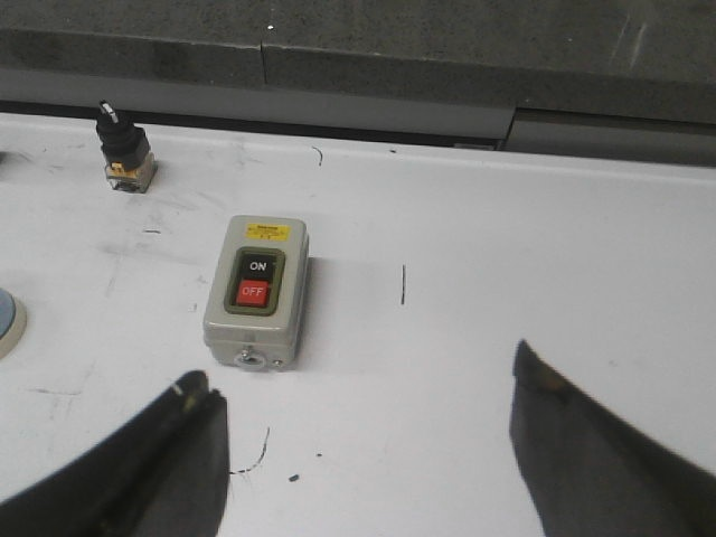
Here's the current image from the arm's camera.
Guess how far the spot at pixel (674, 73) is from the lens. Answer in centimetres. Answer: 44.9 centimetres
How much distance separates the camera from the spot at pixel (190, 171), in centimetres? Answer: 49.1 centimetres
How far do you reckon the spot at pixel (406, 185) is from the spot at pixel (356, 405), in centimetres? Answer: 21.2 centimetres
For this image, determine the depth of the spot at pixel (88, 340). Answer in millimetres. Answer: 384 millimetres
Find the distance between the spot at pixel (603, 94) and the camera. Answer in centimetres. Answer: 45.8 centimetres
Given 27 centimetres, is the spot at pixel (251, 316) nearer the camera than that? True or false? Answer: false
